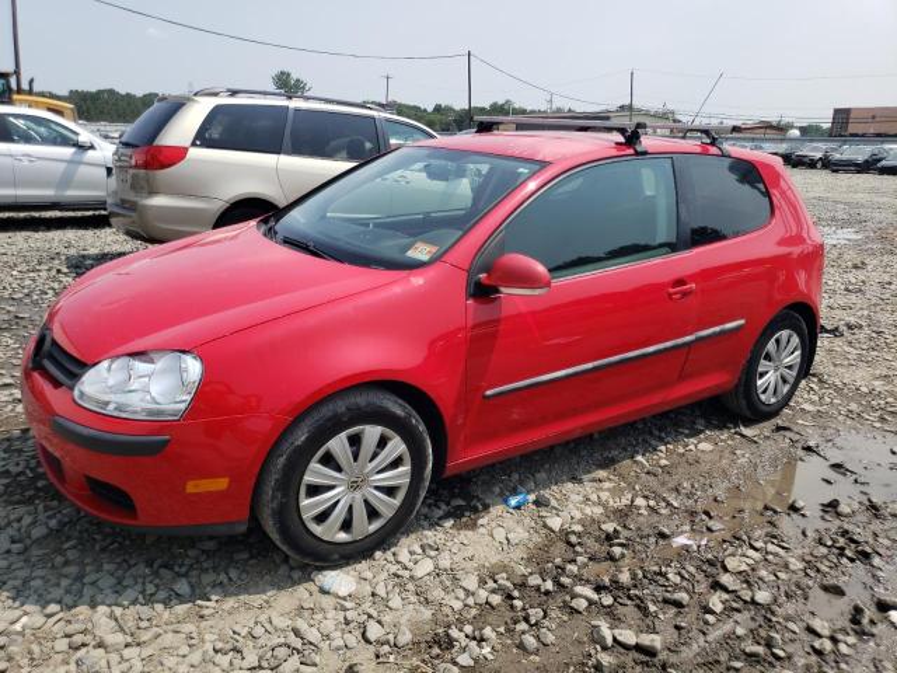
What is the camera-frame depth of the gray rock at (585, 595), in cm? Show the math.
Opposite edges: (572, 588), (598, 599)
Actual span across the view ≈ 10.8 cm
Span in pixels = √((598 - 572)² + (599 - 588)²) = 28 px
Focal length ≈ 730 px
Distance from the camera = focal length · actual span / span in pixels = 730 · 10.8 / 28 = 281.6 cm
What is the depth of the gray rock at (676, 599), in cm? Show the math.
Opposite edges: (662, 599), (689, 599)
Actual span across the view ≈ 10.3 cm
Span in pixels = 689 - 662 = 27 px
Distance from the camera = focal length · actual span / span in pixels = 730 · 10.3 / 27 = 278.5 cm
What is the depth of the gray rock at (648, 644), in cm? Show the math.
Opposite edges: (635, 644), (662, 644)
Actual span across the view ≈ 9.3 cm
Span in pixels = 662 - 635 = 27 px
Distance from the camera = focal length · actual span / span in pixels = 730 · 9.3 / 27 = 251.4 cm
